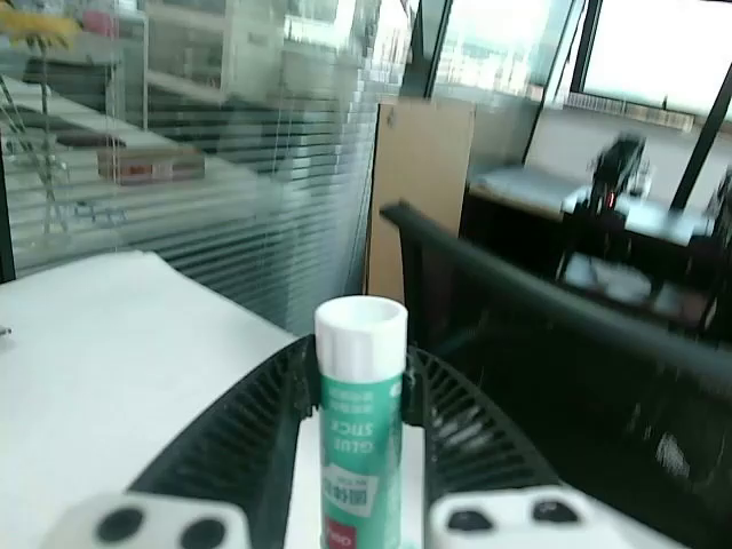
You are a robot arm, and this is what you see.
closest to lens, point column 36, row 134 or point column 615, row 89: point column 36, row 134
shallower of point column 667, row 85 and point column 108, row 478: point column 108, row 478
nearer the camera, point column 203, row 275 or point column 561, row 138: point column 203, row 275
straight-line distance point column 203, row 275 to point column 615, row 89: 170.0 cm
